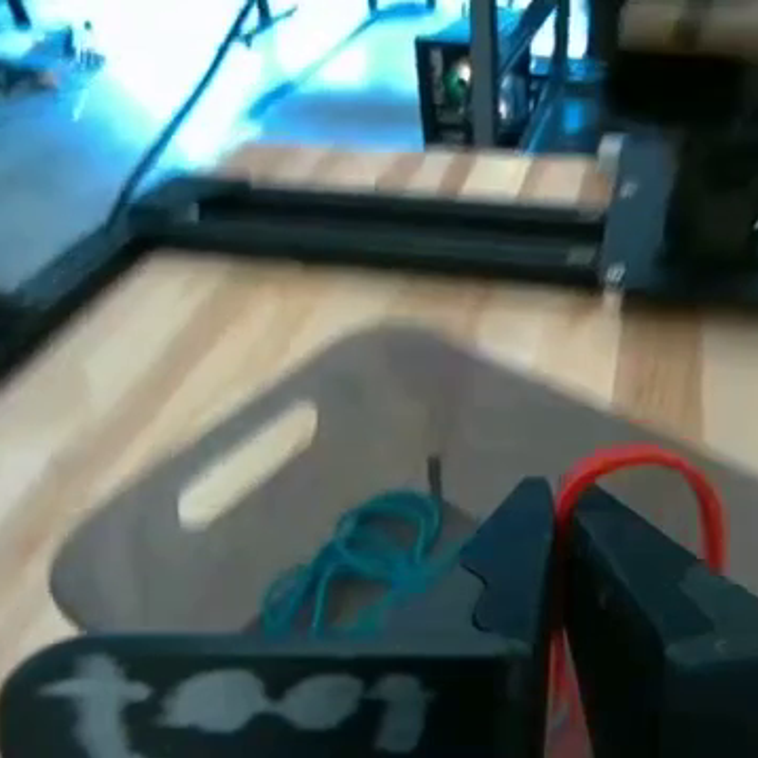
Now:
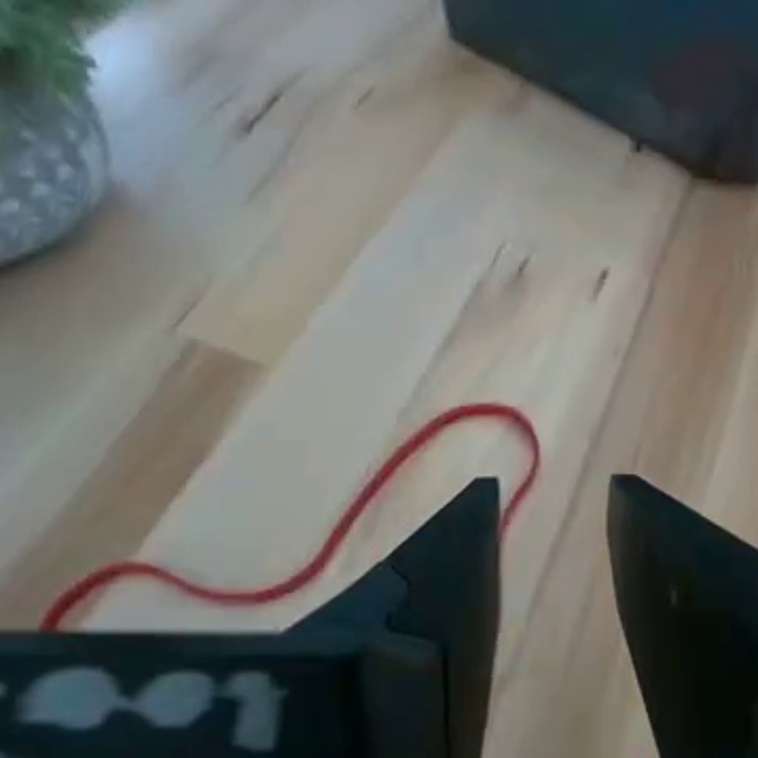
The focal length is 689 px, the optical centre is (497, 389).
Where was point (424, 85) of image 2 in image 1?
out of view
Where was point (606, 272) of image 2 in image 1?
out of view
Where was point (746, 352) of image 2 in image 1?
out of view
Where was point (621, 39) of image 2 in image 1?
out of view
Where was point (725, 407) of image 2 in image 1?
out of view
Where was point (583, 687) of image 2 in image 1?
out of view
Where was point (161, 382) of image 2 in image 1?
out of view
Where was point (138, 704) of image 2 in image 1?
on the gripper
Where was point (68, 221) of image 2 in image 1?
out of view
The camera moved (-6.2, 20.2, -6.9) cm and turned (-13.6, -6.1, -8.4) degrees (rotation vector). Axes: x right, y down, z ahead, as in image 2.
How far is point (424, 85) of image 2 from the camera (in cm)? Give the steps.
Same point in image 1: out of view, so can't triangulate
Depth by eye: about 29.6 cm
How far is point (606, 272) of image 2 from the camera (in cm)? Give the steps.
Same point in image 1: out of view, so can't triangulate
Depth by eye: about 23.0 cm
